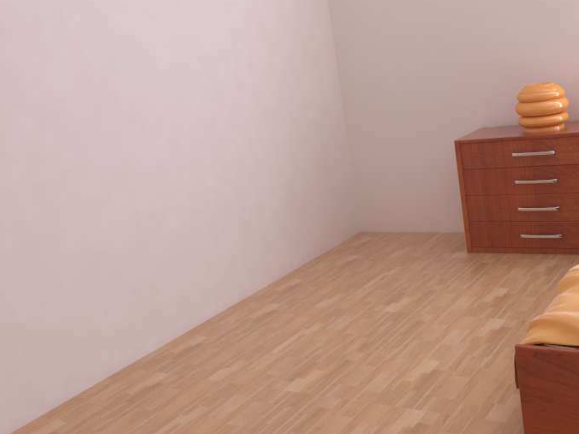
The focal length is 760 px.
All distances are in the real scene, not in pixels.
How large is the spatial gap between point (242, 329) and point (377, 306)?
63 centimetres

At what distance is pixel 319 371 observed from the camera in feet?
9.56

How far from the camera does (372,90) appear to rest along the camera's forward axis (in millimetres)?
4649

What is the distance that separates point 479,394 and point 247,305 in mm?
1557

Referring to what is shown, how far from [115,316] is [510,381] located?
5.31 ft

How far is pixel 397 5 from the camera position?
4413mm

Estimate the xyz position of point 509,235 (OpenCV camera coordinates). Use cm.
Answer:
(115, 10, 398)

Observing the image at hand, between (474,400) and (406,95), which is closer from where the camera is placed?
(474,400)

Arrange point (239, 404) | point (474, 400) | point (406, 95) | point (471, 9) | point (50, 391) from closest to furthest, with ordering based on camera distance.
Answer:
point (474, 400)
point (239, 404)
point (50, 391)
point (471, 9)
point (406, 95)

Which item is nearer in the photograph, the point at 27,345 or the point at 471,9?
the point at 27,345

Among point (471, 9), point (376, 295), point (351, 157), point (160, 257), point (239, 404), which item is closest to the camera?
point (239, 404)

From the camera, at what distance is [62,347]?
3.01 meters

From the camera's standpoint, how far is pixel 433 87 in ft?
14.5

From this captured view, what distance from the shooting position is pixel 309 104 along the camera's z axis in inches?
176

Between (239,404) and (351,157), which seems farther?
(351,157)

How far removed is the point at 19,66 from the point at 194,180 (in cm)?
105

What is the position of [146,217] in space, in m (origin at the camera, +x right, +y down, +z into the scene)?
(-0.63, 0.00, 3.38)

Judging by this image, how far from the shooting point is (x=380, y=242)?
462cm

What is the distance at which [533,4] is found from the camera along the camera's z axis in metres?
3.99

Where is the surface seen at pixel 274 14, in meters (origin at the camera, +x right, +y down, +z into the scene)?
(-0.08, -1.13, 4.19)

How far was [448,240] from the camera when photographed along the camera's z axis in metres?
4.44

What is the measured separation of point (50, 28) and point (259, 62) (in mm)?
1358

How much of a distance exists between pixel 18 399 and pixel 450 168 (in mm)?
2736
